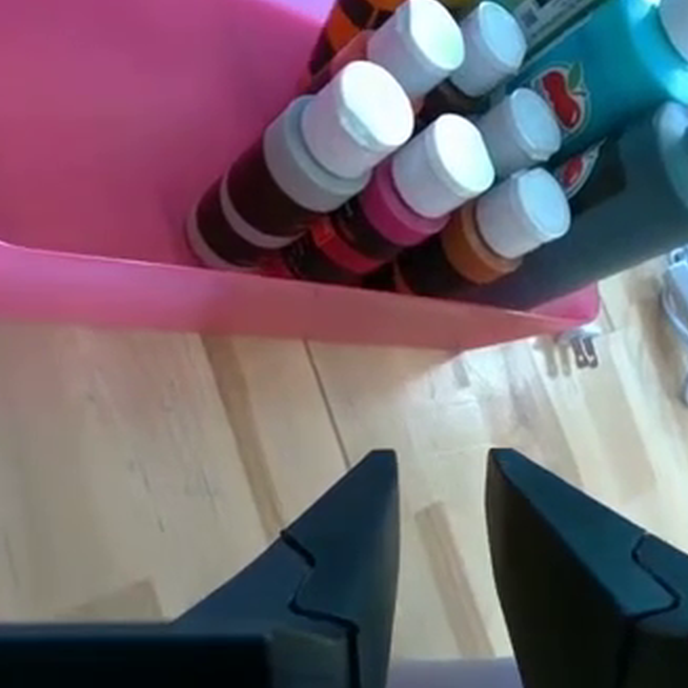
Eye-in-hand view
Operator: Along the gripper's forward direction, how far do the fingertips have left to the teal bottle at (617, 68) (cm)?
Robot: Roughly 16.9 centimetres ahead of the tips.
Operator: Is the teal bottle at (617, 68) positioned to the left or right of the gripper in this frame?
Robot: From what I can see, right.
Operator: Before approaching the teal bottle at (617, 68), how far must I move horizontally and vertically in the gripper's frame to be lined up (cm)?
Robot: You'd move 7.0 centimetres to the right and 7.1 centimetres up.
